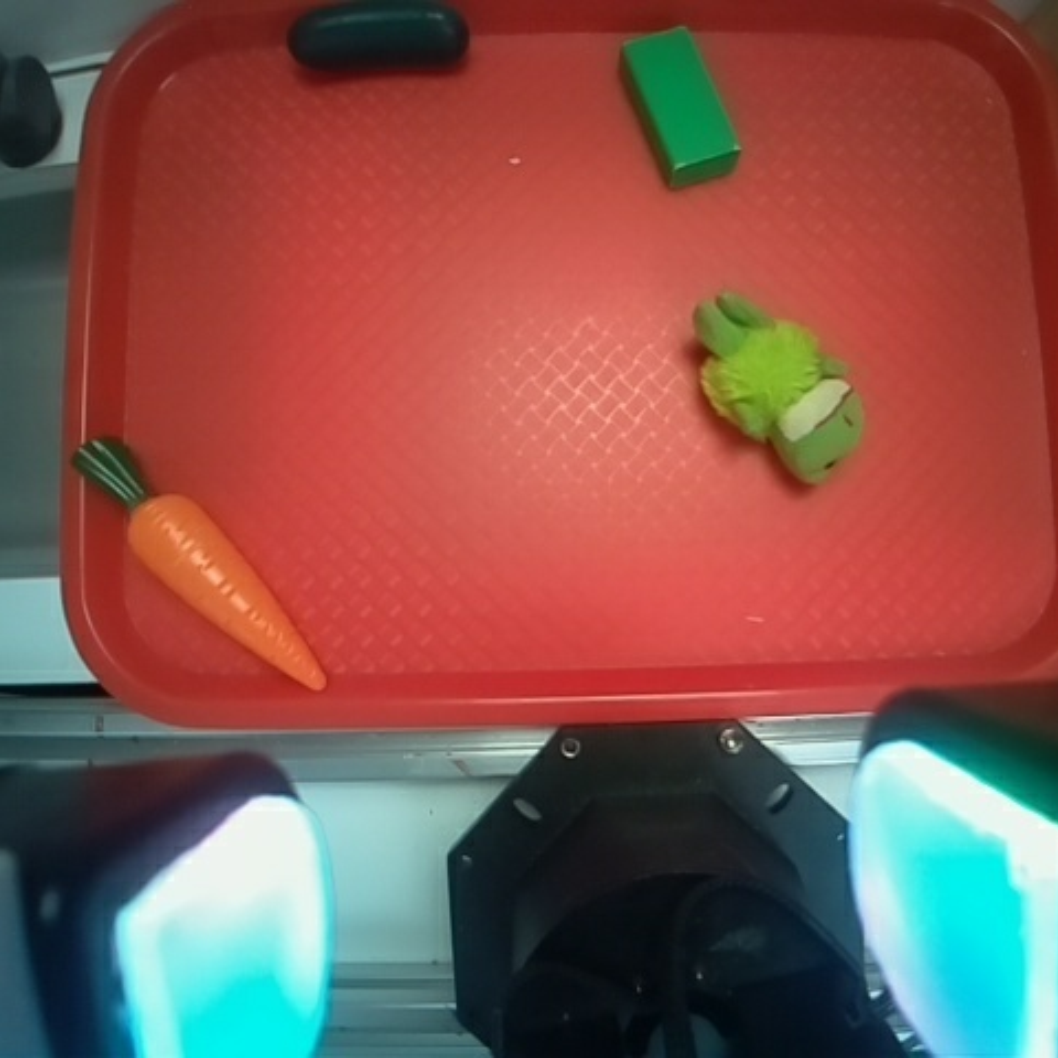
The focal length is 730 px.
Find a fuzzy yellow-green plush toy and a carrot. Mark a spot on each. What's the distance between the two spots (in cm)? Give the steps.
Fuzzy yellow-green plush toy: pixel (781, 393), depth ≈ 25.4 cm
Carrot: pixel (210, 574), depth ≈ 25.6 cm
Gap in the image plane ≈ 21.3 cm
Depth gap = 25.6 - 25.4 = 0.2 cm
Distance = sqrt(gap in the image plane^2 + depth gap^2) = sqrt(21.3^2 + 0.2^2) = 21.3 cm
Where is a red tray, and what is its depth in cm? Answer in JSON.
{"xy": [591, 688], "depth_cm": 27.0}
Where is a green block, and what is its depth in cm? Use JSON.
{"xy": [677, 106], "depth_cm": 28.0}
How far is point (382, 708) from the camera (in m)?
0.27
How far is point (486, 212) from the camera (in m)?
0.29
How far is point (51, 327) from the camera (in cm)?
28.4
